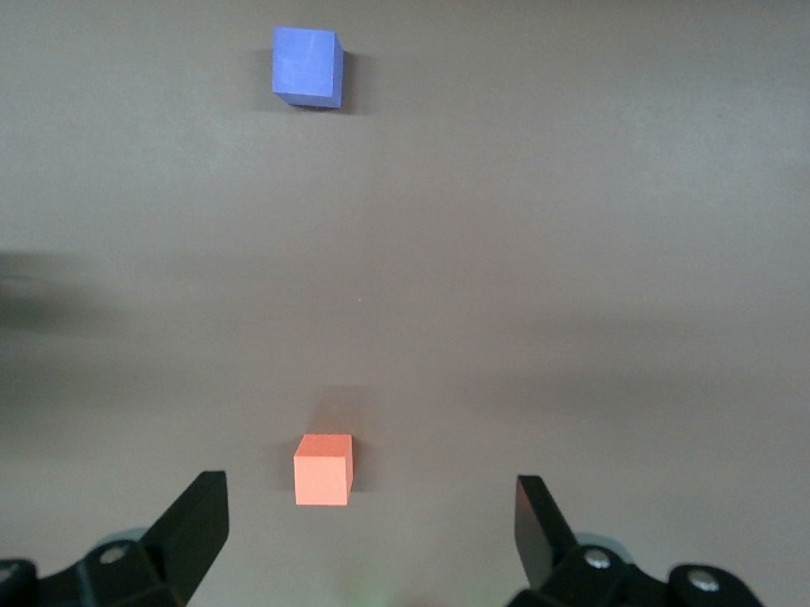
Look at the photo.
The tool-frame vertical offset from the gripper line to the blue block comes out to 26.5 cm up.
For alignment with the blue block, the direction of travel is left.
